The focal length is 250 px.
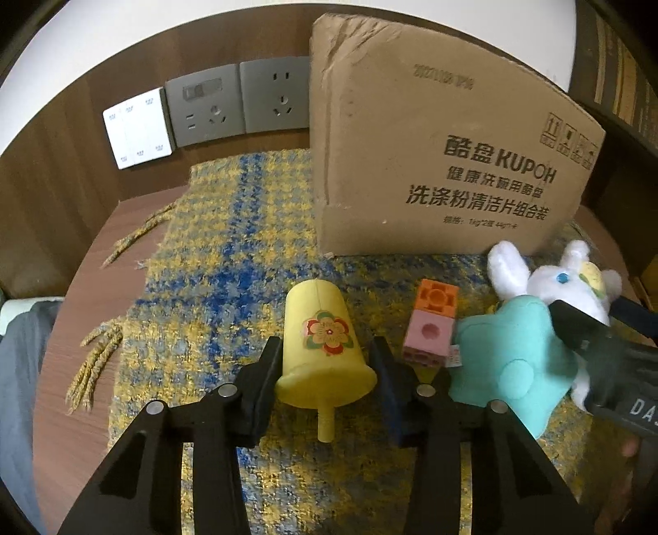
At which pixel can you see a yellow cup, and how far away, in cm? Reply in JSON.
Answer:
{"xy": [323, 346], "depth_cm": 9.3}

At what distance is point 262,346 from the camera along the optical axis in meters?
0.131

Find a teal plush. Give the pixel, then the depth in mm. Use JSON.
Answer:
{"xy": [510, 358], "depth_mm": 87}

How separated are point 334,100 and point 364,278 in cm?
10.8

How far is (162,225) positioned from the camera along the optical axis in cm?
21.9

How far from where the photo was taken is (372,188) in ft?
0.434

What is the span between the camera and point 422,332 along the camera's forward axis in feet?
0.334

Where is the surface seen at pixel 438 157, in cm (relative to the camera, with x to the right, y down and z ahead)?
(6.1, -6.6, 11.7)

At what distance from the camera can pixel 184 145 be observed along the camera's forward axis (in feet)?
0.751

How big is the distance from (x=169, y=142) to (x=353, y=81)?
0.788ft

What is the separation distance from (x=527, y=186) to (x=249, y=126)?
26.6cm

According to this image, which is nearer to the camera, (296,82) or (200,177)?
(296,82)

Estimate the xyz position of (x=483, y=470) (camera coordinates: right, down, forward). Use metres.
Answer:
(0.045, 0.055, 0.046)

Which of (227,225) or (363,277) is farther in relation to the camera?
(227,225)

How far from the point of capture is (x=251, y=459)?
0.094m

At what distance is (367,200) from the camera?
0.139 metres

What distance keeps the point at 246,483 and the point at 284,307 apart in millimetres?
101

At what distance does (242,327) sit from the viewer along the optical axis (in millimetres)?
137

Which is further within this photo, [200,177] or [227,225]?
[200,177]
